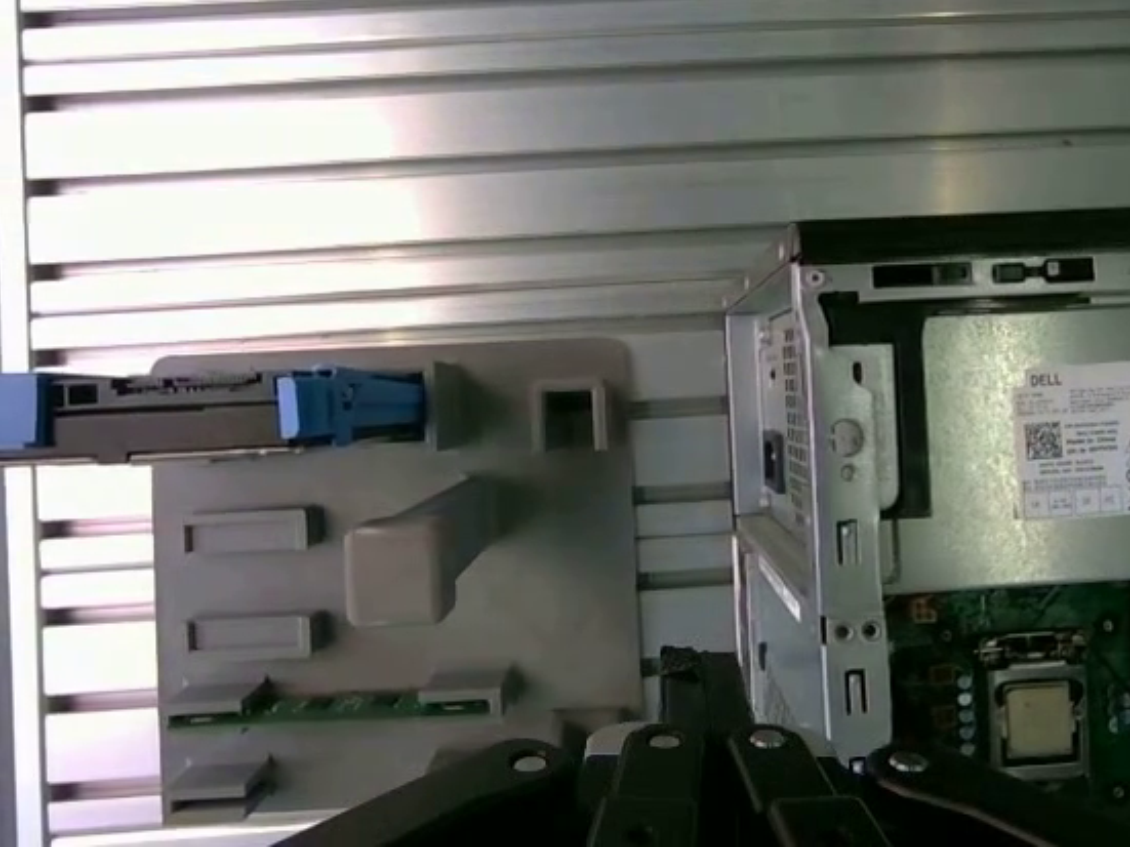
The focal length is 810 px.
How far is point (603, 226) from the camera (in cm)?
38.0
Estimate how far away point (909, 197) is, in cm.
38.5
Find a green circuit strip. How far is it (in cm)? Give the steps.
Location: (335, 708)
Endpoints: (199, 714), (482, 701)
Size in pixels = sqrt((482 - 199)^2 + (714 - 701)^2) = 283 px
True size: about 11.9 cm
Depth = focal length * true size / size in pixels = 810 * 11.9 / 283 = 34.1 cm
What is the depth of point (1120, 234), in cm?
21.4
